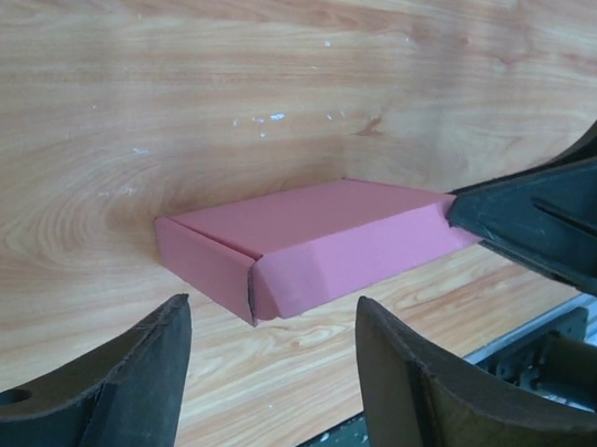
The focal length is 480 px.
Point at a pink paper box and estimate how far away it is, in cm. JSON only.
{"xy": [279, 251], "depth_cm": 17.1}
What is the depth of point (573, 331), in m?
0.536
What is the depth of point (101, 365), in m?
0.089
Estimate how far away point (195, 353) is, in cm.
25.6
